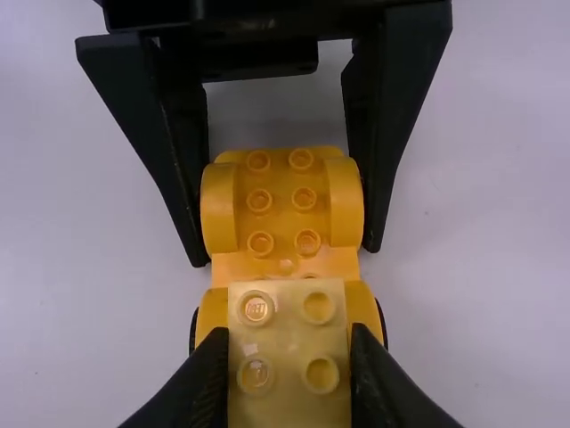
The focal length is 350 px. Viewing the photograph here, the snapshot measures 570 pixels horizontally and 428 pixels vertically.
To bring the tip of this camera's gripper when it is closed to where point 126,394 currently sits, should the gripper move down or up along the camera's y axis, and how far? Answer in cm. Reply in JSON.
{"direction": "down", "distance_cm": 2.9}

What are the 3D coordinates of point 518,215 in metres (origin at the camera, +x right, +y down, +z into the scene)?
(0.099, -0.001, 0.147)

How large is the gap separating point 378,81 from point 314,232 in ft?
0.17

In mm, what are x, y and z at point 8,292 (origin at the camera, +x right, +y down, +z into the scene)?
(-111, 30, 138)

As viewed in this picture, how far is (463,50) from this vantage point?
179mm

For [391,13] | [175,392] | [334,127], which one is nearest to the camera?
[175,392]

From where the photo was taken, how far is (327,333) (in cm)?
9.0

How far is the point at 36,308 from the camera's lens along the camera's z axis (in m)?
0.14

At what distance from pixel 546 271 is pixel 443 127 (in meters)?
0.07

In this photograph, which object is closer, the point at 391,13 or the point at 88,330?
the point at 391,13

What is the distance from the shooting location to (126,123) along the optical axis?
10.2 cm

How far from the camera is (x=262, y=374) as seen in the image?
8.8cm

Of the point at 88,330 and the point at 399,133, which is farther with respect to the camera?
the point at 88,330

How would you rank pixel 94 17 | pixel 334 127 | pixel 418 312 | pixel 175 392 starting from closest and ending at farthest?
pixel 175 392, pixel 418 312, pixel 334 127, pixel 94 17

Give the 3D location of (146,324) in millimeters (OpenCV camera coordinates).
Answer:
(-54, 41, 133)

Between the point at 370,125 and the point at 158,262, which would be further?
the point at 158,262

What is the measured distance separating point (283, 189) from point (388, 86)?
0.165 ft

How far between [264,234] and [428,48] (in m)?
0.07

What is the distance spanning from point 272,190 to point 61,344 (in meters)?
0.10

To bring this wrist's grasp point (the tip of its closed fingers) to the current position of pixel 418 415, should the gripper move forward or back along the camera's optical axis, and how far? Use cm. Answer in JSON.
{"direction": "back", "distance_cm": 4.1}

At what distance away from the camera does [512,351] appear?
129mm

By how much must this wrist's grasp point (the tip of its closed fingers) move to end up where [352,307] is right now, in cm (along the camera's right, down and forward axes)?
(2.0, -0.7, 1.3)

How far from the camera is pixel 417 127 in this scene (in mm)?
163

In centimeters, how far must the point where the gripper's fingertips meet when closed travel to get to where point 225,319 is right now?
2.2

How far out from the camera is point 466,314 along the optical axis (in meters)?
0.13

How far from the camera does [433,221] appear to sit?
14.7 cm

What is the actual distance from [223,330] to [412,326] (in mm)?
79
